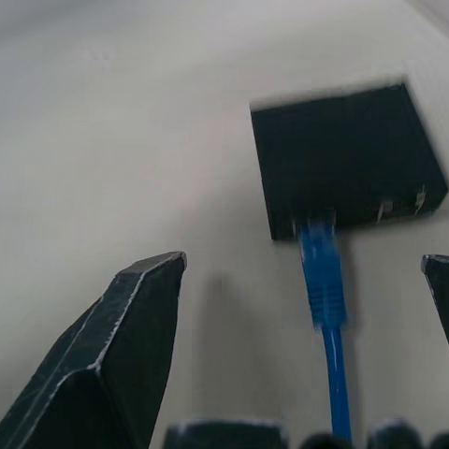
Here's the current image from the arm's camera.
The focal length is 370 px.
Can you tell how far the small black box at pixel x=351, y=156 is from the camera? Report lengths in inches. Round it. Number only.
5
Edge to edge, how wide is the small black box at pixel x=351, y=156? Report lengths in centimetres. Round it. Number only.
5
